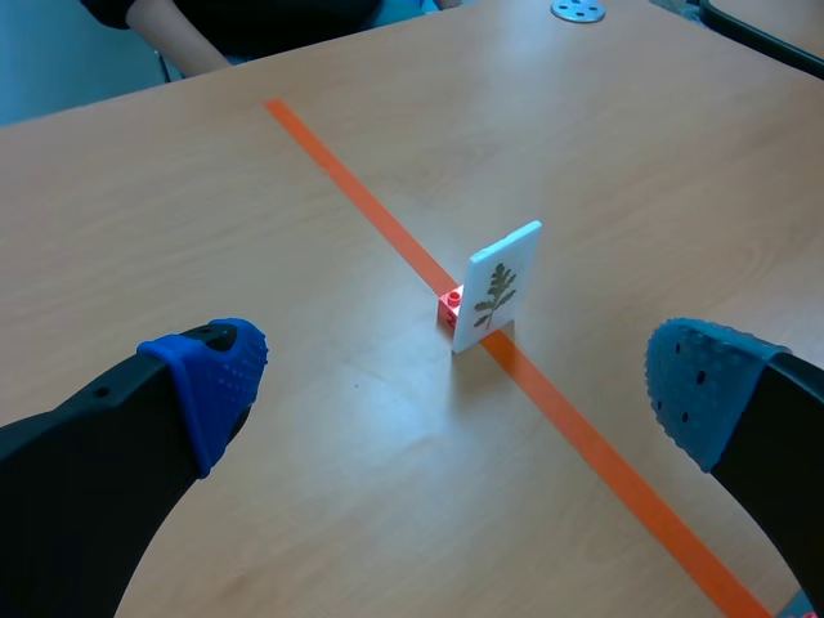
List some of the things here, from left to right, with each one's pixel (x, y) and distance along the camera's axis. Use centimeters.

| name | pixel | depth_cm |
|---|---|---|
| red toy brick | [448, 309] | 35.8 |
| white card with leaf | [495, 283] | 32.2 |
| orange tape strip | [632, 489] | 30.0 |

